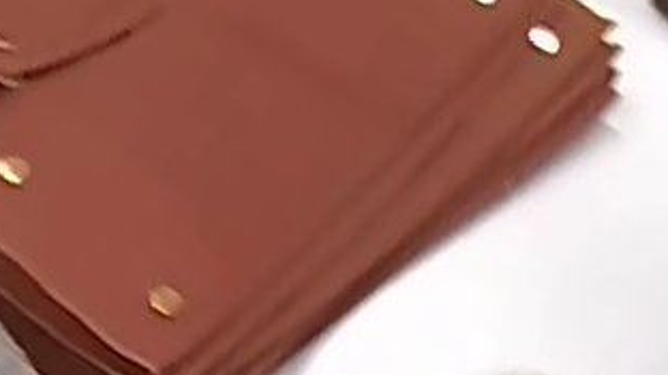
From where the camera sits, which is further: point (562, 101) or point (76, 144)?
point (562, 101)

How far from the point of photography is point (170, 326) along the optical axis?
46.1 centimetres

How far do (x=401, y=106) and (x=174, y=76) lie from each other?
9.2 centimetres

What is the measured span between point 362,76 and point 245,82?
0.048 metres

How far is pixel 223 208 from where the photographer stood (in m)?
0.500

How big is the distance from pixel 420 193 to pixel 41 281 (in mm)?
153

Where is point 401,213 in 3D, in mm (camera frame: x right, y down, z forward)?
(26, 10, 516)

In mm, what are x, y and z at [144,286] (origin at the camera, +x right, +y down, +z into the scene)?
(-67, 35, 469)

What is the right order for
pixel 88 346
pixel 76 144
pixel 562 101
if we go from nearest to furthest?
pixel 88 346, pixel 76 144, pixel 562 101

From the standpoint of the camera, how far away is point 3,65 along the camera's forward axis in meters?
0.500

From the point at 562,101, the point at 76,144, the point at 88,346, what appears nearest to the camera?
the point at 88,346

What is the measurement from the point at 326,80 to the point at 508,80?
0.075 m

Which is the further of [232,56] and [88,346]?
[232,56]

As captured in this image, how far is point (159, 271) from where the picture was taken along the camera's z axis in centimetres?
47.6

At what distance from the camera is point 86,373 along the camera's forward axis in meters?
0.460

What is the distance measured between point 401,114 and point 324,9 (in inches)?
2.21

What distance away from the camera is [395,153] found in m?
0.527

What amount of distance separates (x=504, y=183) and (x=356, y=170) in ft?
0.194

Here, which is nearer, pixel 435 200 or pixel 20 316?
pixel 20 316

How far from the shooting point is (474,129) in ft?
1.761

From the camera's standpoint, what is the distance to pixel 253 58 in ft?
1.750

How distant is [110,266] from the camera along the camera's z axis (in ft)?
1.537

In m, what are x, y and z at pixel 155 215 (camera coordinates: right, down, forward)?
(-0.066, 0.010, 0.489)
